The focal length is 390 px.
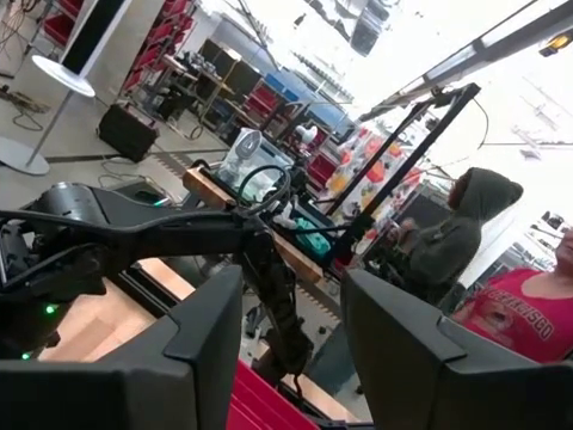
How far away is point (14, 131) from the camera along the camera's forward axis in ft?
9.275

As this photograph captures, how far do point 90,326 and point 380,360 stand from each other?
608mm

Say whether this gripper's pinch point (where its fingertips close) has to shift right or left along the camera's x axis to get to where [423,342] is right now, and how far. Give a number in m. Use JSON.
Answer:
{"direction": "right", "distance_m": 0.020}

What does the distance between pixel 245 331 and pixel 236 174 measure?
1.258 metres

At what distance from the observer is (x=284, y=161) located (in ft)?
6.699

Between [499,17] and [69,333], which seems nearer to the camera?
[69,333]

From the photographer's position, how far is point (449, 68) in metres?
3.168

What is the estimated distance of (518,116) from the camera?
480.7cm

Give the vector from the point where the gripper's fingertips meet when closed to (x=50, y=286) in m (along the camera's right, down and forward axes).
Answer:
(-0.184, 0.035, 0.173)

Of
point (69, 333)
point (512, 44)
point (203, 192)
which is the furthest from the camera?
point (512, 44)

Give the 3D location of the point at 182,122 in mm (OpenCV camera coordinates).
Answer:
(-1479, -1302, 5364)

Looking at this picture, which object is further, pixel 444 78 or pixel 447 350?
pixel 444 78

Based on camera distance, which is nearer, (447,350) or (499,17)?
(447,350)

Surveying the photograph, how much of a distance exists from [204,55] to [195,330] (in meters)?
5.774

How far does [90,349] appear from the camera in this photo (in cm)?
54.0

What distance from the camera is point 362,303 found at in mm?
89

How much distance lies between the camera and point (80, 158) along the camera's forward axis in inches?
126.60

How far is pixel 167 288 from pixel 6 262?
524mm

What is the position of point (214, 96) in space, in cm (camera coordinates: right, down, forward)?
(-101.3, -165.1, 532.6)

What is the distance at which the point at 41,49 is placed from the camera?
434.4cm

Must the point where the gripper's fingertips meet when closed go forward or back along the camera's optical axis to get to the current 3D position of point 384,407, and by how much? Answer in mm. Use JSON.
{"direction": "back", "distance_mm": 30}

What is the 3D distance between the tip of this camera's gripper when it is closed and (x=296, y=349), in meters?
0.597

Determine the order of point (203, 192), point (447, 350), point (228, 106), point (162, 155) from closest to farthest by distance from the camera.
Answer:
point (447, 350) < point (203, 192) < point (162, 155) < point (228, 106)

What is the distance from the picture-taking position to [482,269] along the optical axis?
16.608 feet

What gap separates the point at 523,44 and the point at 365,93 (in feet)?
10.405

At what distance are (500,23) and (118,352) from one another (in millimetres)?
2780

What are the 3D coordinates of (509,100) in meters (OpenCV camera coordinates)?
(2.645, -1.361, 4.767)
